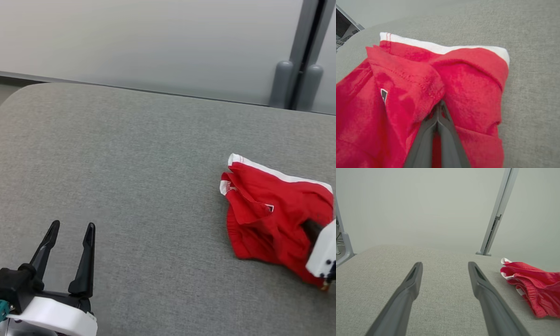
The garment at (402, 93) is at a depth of 0.09 meters.
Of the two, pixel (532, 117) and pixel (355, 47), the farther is pixel (355, 47).
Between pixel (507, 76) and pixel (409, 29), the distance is 0.24 meters.
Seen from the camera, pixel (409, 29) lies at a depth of 0.26 meters.
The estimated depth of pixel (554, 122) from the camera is 0.10 meters.
